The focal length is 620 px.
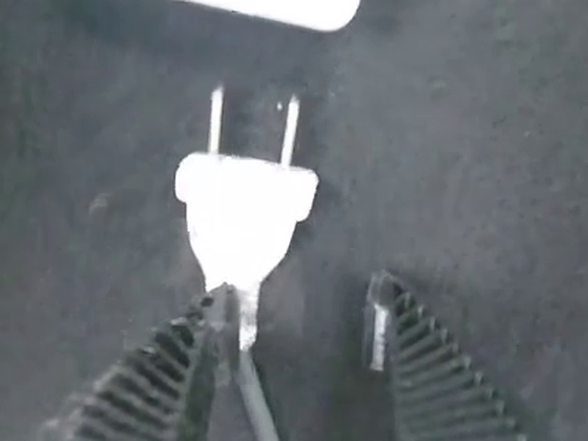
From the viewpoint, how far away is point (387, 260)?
0.121 m

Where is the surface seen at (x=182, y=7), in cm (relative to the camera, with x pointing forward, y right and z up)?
(10.5, -1.9, 3.6)

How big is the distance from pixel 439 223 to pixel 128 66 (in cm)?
6.4

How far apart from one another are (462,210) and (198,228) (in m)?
0.050

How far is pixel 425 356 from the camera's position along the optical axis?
0.331 feet

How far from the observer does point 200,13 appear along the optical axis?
0.105 m

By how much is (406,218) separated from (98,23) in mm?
65

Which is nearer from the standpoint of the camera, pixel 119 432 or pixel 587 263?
pixel 119 432

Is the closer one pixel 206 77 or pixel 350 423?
pixel 206 77

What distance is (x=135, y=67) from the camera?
0.108 meters

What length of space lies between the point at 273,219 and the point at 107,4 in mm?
47

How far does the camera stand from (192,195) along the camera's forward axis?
0.116m

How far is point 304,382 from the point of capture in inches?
5.18

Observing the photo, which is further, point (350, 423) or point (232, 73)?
point (350, 423)

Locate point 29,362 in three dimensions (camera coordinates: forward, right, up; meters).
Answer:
(0.130, -0.055, -0.030)

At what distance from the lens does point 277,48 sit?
0.351 feet

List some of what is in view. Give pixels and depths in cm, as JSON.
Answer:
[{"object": "white two-prong plug", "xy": [247, 196], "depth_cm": 11.5}]

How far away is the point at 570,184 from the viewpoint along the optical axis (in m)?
0.116
